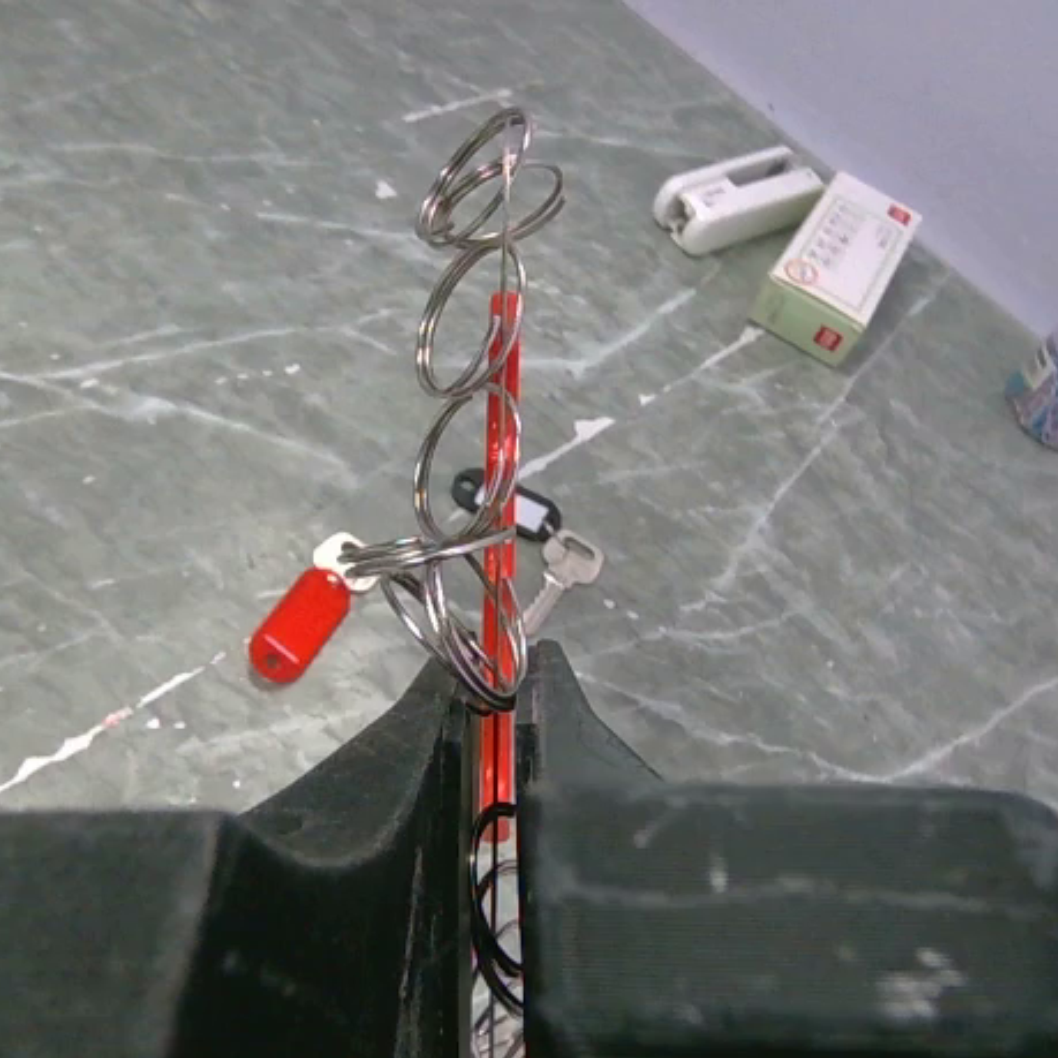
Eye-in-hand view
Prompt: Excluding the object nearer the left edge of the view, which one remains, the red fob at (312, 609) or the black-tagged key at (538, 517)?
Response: the black-tagged key

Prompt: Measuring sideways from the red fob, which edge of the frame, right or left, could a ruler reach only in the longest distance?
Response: right

